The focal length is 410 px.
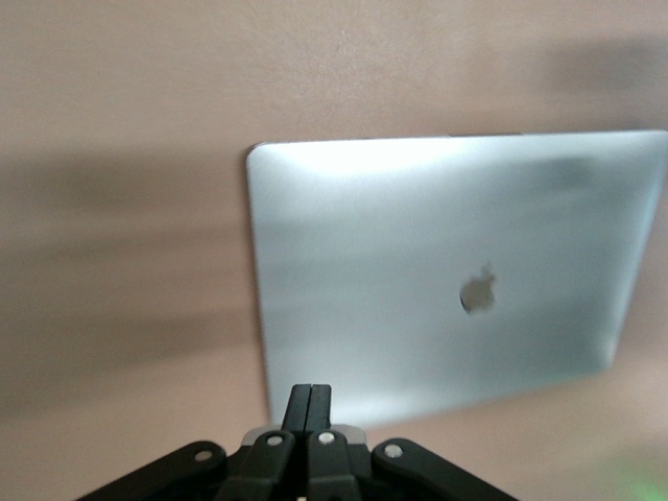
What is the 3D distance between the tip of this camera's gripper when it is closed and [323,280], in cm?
11.1

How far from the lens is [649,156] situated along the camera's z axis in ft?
1.003

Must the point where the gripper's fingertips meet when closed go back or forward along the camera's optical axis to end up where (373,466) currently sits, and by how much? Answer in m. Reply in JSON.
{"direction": "back", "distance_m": 0.054}

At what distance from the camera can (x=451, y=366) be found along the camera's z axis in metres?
0.322

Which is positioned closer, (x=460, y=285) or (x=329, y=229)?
(x=329, y=229)

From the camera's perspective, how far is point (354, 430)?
0.659 feet

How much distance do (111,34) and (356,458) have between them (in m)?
0.215

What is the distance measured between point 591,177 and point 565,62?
8.6cm

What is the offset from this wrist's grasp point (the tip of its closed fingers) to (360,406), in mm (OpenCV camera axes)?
(28, 54, 145)

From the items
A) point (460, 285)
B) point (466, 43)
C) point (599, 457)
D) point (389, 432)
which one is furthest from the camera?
point (599, 457)

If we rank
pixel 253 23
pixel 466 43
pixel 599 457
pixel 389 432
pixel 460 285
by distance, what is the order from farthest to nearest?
1. pixel 599 457
2. pixel 389 432
3. pixel 460 285
4. pixel 466 43
5. pixel 253 23

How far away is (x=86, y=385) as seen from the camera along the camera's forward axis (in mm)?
249

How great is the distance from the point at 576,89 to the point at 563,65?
21mm

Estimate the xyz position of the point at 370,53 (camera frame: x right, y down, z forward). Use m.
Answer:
(0.019, -0.115, 0.229)

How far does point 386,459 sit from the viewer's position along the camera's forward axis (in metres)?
0.106

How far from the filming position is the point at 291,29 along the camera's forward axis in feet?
0.702

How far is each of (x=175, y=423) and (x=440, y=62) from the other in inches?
11.44

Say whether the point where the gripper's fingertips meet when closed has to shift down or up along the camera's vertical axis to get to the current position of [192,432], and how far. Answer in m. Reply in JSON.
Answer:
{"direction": "down", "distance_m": 0.062}

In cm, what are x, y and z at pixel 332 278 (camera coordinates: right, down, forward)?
(-0.3, 1.5, 26.6)

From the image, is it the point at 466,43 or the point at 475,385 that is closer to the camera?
the point at 466,43

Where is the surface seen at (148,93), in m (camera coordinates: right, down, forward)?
(-0.097, -0.083, 0.206)

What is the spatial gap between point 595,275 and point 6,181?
40.5 centimetres

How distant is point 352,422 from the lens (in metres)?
0.312

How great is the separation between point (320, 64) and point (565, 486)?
0.483m

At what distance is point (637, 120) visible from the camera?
0.297 meters

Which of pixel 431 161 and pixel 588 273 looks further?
pixel 588 273

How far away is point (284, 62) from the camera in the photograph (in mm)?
218
